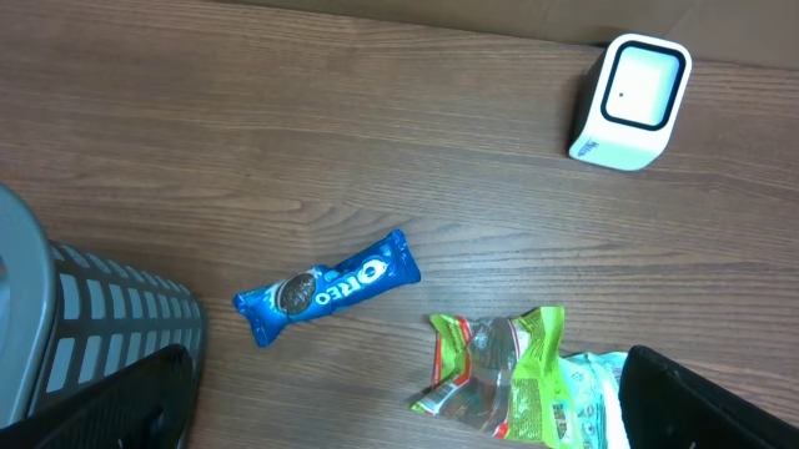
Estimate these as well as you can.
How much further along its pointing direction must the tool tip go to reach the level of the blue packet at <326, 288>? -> 28.3 cm
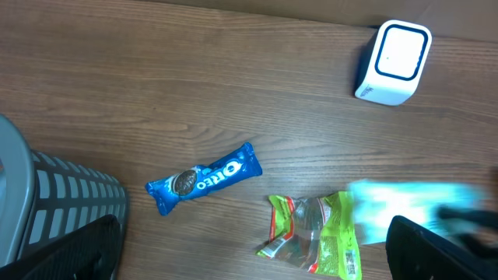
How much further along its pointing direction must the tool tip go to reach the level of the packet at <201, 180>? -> 28.1 cm
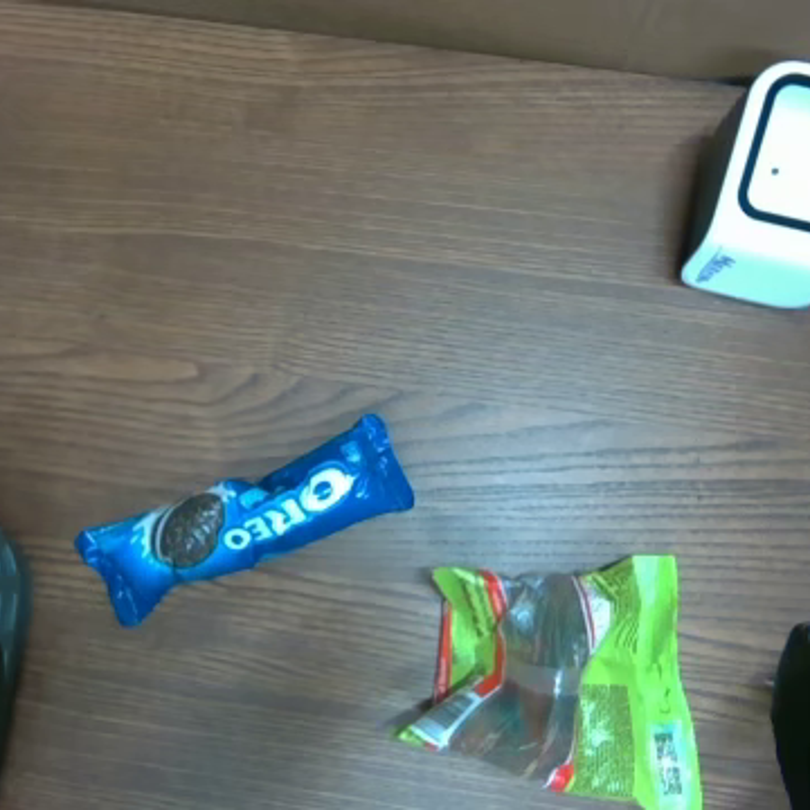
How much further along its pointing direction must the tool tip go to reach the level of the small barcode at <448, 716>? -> 21.2 cm
